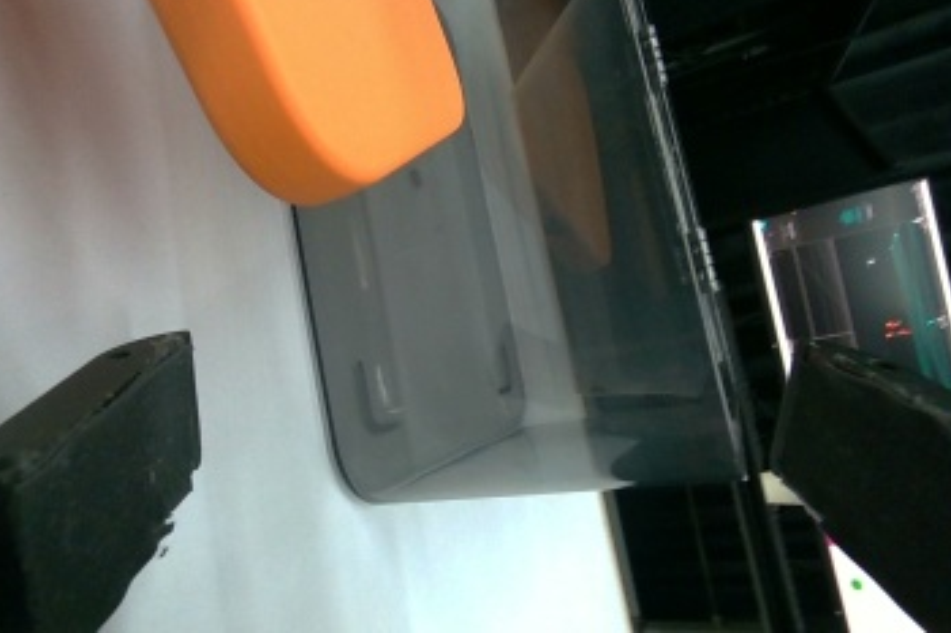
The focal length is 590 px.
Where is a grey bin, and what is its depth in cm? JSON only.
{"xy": [520, 330], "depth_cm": 13.5}
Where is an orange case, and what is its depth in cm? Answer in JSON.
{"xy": [316, 61], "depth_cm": 7.0}
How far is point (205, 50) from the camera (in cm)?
6.3
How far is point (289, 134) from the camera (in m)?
0.07
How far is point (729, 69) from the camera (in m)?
1.63
